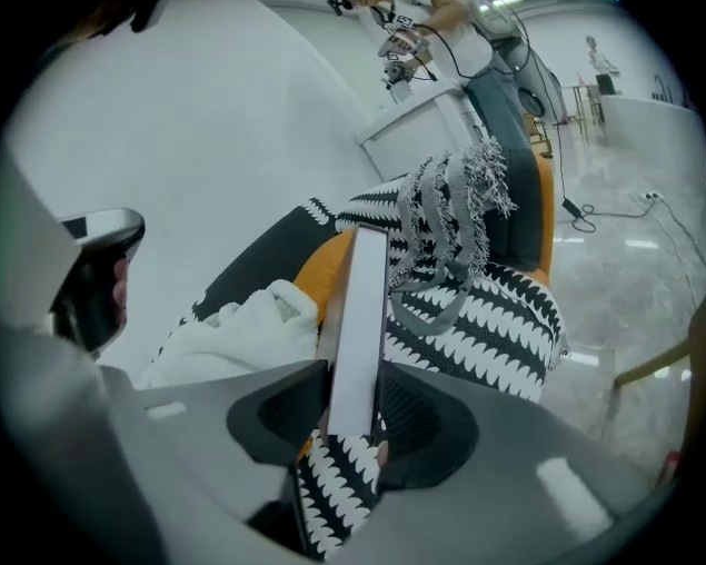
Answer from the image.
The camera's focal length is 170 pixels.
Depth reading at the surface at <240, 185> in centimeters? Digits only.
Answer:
45
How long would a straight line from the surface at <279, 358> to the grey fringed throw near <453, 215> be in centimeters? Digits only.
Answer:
38
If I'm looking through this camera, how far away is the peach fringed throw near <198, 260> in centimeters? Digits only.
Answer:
not in this picture
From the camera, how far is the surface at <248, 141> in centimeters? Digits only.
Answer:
44
